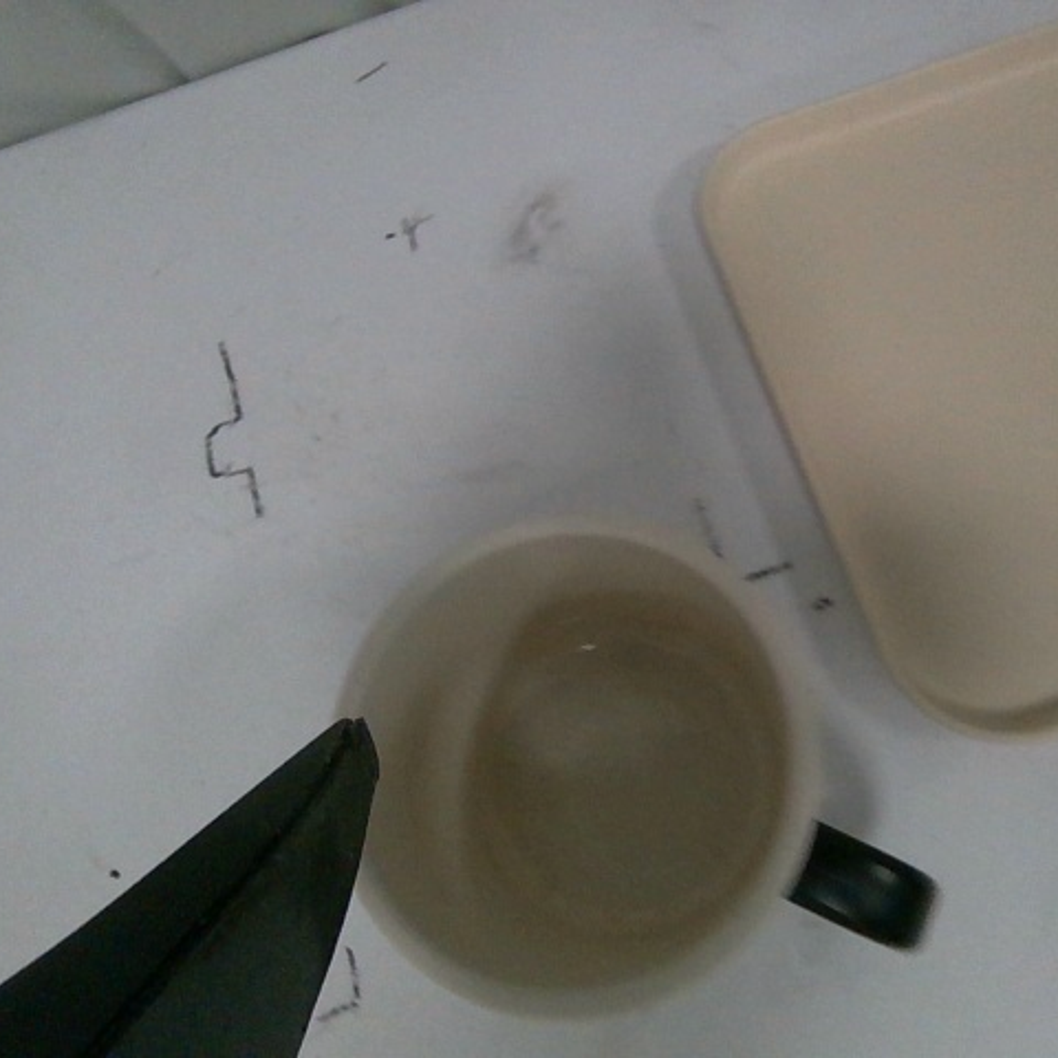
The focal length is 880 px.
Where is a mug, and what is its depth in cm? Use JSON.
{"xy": [594, 761], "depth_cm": 24.9}
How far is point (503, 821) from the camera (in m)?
0.246
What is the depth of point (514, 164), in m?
0.324
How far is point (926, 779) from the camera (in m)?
0.237
